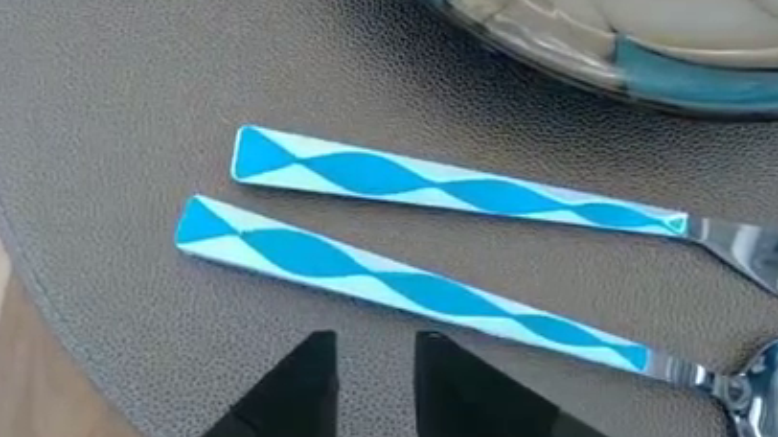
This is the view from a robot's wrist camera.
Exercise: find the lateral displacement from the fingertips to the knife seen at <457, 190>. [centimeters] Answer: Right: 2.5 centimeters.
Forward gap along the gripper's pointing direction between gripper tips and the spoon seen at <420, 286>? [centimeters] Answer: 5.3 centimeters.
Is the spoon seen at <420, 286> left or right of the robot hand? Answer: Right.
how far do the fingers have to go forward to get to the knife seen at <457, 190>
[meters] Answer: 0.065 meters.
